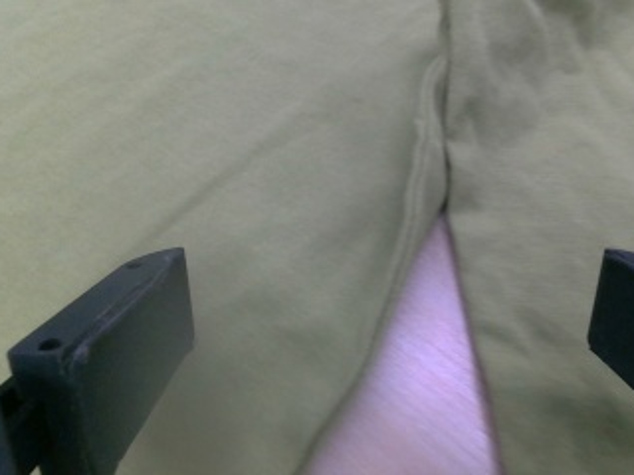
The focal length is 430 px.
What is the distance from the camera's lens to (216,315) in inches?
4.52

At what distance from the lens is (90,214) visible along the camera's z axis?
0.433 feet

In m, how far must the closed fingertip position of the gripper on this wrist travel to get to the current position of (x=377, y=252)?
0.009

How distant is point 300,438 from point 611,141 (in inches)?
5.34

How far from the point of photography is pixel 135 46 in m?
0.17

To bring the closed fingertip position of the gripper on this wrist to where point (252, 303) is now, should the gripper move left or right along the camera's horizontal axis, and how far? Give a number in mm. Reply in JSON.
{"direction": "left", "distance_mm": 34}

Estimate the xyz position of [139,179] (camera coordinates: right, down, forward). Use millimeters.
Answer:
(-55, -18, 138)

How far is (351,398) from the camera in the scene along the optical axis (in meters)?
0.10

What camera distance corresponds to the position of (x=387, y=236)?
0.12 metres

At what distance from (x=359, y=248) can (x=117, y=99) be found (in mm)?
103

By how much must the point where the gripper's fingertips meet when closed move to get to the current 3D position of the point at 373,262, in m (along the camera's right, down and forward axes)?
(-0.002, 0.000, 0.008)

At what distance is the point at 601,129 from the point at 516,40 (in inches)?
1.68

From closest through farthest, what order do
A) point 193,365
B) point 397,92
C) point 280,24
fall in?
point 193,365 → point 397,92 → point 280,24

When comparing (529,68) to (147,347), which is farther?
(529,68)

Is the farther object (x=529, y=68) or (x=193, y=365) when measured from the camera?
(x=529, y=68)

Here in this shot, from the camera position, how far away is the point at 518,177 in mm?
133

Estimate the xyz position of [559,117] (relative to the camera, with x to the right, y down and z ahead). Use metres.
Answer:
(0.085, -0.042, 0.144)

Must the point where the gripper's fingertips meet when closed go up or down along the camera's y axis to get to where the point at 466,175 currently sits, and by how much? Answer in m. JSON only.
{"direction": "up", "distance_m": 0.026}

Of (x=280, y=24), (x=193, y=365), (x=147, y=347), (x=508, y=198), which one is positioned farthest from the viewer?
(x=280, y=24)

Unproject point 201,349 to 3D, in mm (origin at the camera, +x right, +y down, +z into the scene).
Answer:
(-29, 28, 111)

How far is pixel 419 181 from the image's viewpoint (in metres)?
0.13

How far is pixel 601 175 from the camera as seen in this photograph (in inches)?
5.17

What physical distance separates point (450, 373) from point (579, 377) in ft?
0.10

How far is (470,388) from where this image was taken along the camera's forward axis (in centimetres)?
10.3

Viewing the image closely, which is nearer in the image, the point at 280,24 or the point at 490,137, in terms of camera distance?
the point at 490,137

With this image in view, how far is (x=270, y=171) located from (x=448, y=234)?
0.06 meters

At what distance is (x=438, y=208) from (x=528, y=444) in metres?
0.07
